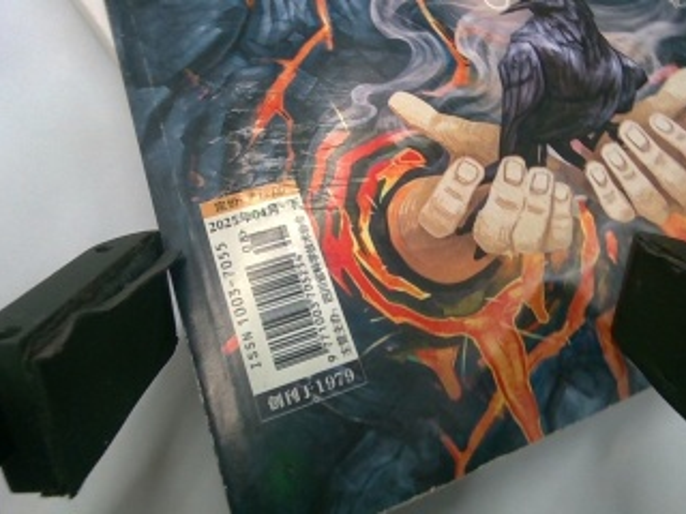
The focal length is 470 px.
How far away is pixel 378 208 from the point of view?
9.3cm

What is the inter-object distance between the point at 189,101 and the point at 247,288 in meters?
0.041

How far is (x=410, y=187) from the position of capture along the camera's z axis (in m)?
0.095

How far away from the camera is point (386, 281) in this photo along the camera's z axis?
8.9 cm

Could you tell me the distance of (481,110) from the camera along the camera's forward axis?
0.335 ft

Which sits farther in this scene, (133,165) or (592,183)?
(133,165)

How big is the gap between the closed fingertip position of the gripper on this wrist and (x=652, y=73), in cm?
8.0

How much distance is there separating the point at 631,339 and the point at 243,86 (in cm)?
9.1

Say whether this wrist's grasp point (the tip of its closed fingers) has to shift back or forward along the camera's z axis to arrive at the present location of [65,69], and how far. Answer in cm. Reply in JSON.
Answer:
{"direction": "forward", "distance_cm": 2.4}

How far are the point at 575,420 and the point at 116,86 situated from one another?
14.3 cm

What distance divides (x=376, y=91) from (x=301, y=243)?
0.038 m

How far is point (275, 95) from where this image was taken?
0.320ft

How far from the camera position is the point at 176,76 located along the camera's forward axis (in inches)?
3.81

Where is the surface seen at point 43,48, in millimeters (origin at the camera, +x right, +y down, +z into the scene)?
(-86, -61, 137)

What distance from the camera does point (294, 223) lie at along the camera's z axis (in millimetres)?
90

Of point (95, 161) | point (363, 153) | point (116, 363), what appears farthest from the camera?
point (95, 161)

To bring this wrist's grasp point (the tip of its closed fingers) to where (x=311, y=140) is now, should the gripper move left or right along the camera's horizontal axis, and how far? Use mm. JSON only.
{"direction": "left", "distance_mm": 21}

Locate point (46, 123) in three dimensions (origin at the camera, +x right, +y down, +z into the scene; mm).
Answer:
(-80, -36, 128)

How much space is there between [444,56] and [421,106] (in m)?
0.015

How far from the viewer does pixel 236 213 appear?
89 mm

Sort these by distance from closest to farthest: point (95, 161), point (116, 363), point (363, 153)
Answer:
point (116, 363) → point (363, 153) → point (95, 161)

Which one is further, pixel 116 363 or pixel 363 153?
pixel 363 153

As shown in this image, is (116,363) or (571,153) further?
(571,153)

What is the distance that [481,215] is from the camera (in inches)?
3.75

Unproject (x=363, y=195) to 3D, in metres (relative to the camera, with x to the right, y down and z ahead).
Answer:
(0.004, -0.012, 0.093)

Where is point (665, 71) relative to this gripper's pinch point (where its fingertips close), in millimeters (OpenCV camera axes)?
(68, -49, 4)

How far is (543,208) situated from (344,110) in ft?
0.155
